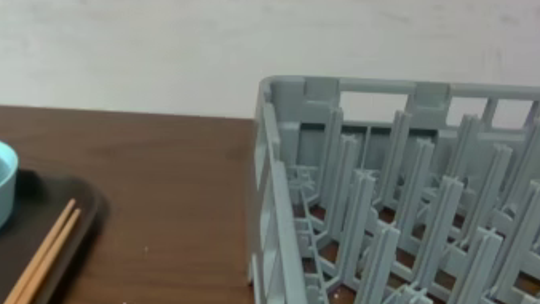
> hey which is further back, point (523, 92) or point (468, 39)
point (468, 39)
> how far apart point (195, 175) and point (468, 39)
33.0 cm
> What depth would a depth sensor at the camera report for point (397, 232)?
27.8 cm
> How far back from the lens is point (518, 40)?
59.9 cm
